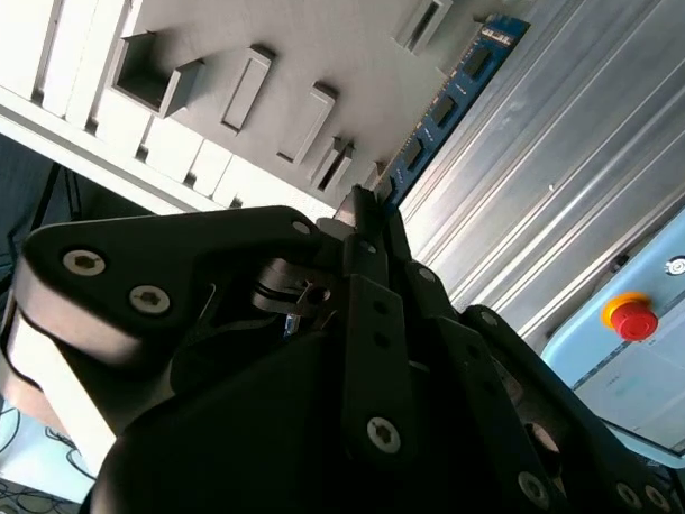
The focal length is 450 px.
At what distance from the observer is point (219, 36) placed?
282mm

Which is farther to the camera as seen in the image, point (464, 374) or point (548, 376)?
point (548, 376)

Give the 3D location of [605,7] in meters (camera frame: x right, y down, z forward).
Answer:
(0.163, -0.154, 0.272)

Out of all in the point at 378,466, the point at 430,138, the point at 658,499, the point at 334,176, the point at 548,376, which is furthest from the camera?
the point at 334,176

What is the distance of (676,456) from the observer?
43.9cm

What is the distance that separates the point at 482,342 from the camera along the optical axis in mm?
103

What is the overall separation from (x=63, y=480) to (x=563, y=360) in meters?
2.163

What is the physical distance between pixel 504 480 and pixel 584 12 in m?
0.304

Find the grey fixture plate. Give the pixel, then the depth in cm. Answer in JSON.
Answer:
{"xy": [317, 30], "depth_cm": 27.9}

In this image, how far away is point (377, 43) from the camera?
0.281m

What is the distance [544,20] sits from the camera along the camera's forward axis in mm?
276

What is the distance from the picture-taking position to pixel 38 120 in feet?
1.060

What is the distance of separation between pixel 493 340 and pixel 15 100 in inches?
14.43

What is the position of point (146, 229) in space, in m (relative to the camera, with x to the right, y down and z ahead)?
(-0.040, -0.006, 0.089)

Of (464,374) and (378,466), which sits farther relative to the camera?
(464,374)

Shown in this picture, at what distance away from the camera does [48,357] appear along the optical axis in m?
0.074

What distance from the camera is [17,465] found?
5.888 feet

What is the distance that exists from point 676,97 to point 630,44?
0.053 meters
